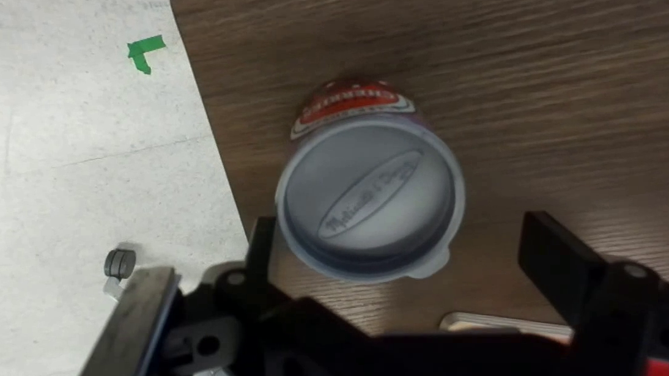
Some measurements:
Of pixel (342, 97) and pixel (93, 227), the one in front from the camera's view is pixel (342, 97).
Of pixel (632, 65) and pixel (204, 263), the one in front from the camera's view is pixel (632, 65).
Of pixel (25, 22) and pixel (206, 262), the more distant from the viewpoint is pixel (206, 262).
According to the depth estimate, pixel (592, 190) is 20.6 centimeters from the camera.
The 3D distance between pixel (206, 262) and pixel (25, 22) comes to 62.6 centimeters.
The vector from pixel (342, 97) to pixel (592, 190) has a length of 12.9 centimeters.
